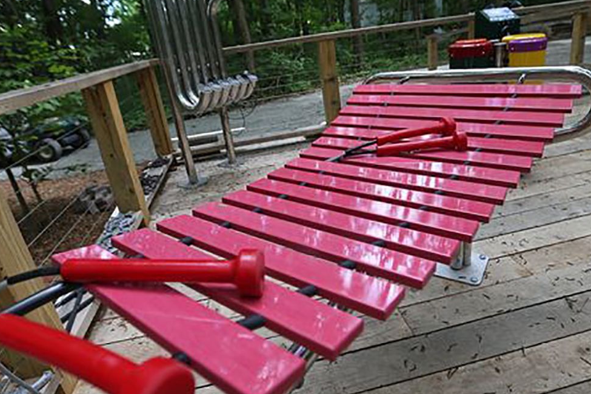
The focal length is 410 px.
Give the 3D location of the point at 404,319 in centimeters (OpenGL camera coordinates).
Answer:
(41, -46, -153)

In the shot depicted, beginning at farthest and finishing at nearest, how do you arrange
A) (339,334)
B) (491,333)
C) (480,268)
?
(480,268) > (491,333) > (339,334)

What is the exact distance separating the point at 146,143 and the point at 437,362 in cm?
627

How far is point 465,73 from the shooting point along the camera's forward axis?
201 cm

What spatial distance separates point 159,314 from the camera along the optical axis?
32.7 inches

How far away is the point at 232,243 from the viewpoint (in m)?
1.16

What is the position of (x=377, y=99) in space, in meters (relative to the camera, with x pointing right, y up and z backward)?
(0.43, 0.51, -2.17)

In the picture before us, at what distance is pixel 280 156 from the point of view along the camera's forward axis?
3.62 metres

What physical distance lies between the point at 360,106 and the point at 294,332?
1.60 metres

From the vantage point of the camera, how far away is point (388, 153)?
67.4 inches

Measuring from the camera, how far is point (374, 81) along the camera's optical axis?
92.4 inches

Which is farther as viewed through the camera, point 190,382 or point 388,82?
point 388,82

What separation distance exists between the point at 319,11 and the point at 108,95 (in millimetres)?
14174

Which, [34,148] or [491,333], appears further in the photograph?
[34,148]

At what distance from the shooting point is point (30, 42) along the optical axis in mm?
3366

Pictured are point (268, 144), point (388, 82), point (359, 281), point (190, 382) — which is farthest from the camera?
point (268, 144)

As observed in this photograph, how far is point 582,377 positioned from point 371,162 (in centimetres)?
98

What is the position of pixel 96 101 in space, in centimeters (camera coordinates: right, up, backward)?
(-104, 50, -216)

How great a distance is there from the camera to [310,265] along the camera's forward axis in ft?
3.27

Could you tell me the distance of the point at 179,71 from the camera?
9.24ft

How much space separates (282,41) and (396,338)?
280 cm

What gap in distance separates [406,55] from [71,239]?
38.1 ft
